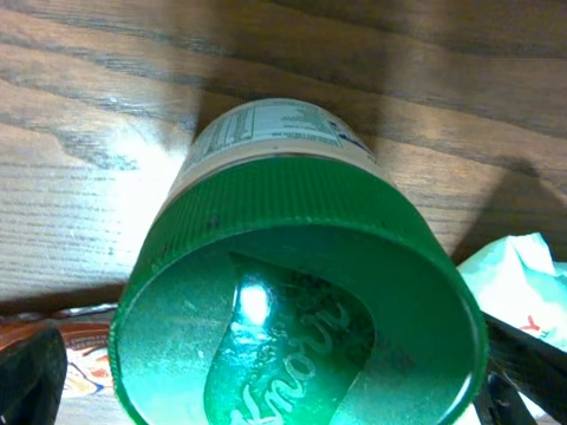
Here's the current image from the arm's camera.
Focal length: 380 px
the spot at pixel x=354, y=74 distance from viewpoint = 12.5 centimetres
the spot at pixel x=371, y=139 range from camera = 13.6 centimetres
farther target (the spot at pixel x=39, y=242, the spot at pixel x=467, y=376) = The spot at pixel x=39, y=242
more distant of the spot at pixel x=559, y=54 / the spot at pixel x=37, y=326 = The spot at pixel x=37, y=326
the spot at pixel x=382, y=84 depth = 12.7 centimetres
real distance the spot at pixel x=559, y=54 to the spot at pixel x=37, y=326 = 21.7 centimetres
